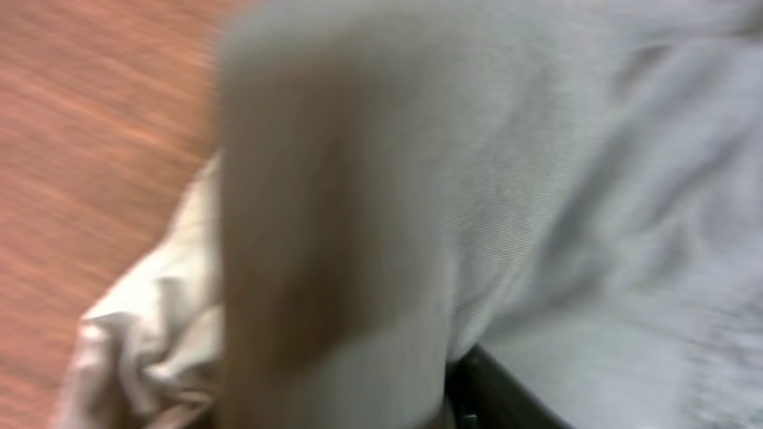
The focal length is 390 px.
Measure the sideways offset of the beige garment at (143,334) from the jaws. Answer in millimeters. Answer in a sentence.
For the fingers to line up with the beige garment at (143,334), the hand should shift 93mm to the left.
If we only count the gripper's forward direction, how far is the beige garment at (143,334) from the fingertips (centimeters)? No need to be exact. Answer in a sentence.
The forward offset of the beige garment at (143,334) from the gripper's fingertips along the gripper's pointing direction is 4cm.
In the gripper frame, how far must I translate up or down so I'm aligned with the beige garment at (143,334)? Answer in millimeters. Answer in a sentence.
For the arm to point straight at the beige garment at (143,334), its up/down shift in the gripper's own frame is 36mm down.
